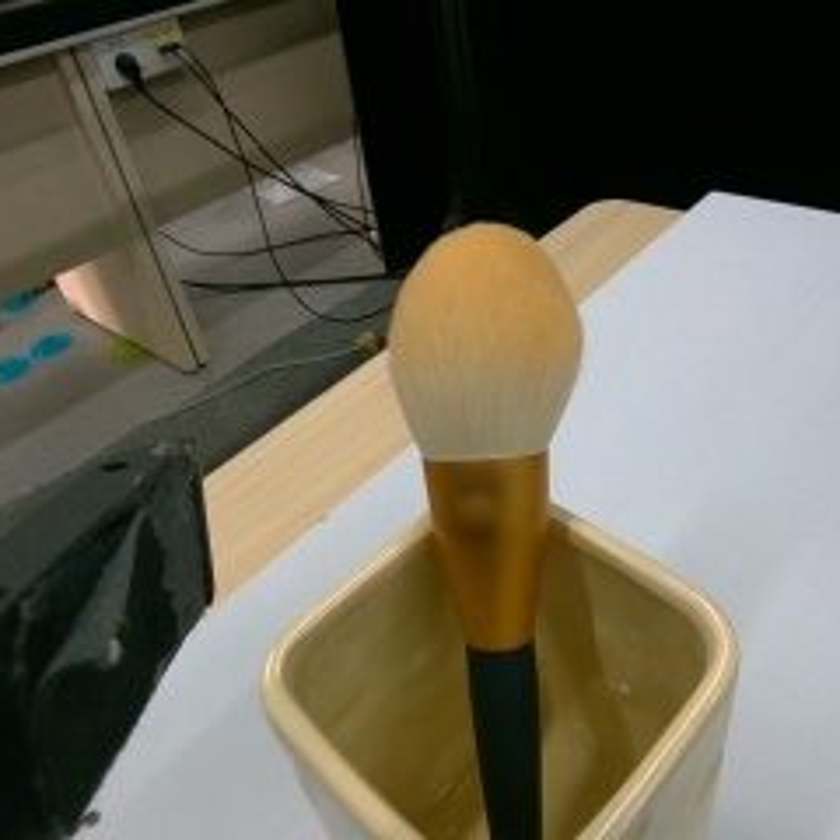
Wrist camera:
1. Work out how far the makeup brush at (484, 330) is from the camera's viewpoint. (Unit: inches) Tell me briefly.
The makeup brush at (484, 330) sits 6 in from the camera.
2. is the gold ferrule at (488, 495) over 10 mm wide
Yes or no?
Yes.
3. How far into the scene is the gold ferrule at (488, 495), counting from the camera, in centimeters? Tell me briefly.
The distance between the lens and the gold ferrule at (488, 495) is 17 cm.
